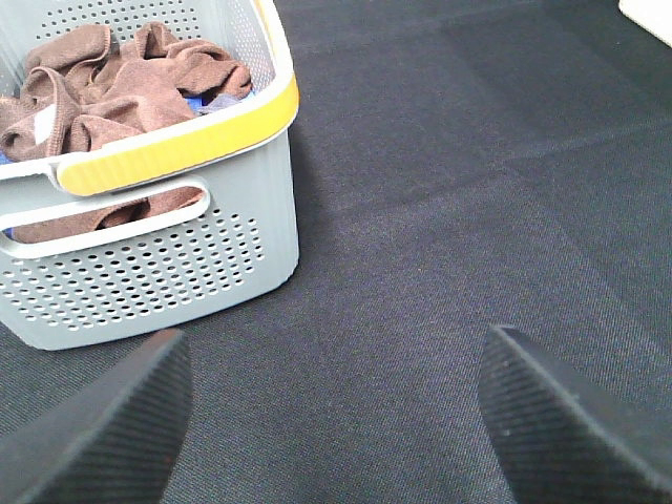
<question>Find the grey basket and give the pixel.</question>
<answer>[159, 274]</answer>
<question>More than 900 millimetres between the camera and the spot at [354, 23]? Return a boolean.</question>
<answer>False</answer>
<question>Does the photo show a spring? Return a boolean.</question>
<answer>False</answer>
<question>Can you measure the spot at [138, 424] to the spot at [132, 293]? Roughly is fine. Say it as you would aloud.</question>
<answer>Two hundred ninety millimetres</answer>
